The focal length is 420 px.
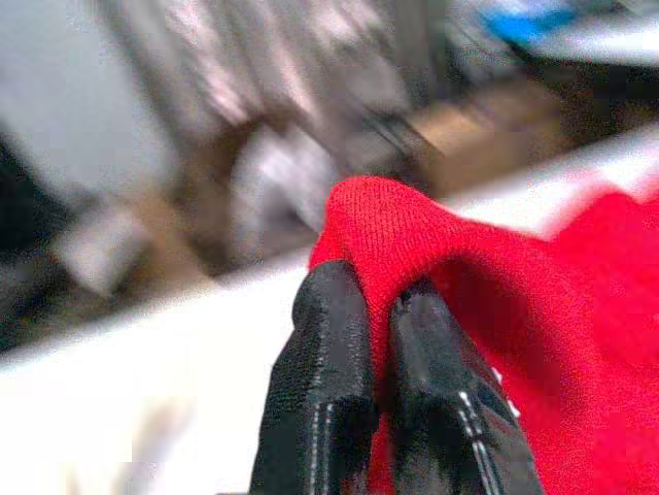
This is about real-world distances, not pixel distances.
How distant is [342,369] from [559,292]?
0.150 ft

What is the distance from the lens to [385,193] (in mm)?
89

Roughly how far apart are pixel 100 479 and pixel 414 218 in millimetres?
328

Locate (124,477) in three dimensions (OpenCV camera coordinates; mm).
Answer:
(-147, 162, 301)

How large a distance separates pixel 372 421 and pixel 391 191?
4.8 cm

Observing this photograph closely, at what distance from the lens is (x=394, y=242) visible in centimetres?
7.3

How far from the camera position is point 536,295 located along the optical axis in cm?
7.7

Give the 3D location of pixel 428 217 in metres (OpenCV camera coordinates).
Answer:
(0.019, -0.006, 0.078)

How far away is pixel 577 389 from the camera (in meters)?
0.080

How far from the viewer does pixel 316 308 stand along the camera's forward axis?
0.069 m

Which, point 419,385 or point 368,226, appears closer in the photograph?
point 419,385

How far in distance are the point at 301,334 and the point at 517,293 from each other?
0.043 m

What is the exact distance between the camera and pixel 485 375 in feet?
0.203

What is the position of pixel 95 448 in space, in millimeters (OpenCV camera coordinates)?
(-173, 146, 312)

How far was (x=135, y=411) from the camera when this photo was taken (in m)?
0.344

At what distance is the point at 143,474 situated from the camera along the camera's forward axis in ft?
0.992

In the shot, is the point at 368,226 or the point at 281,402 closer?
the point at 281,402

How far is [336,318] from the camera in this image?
0.067m
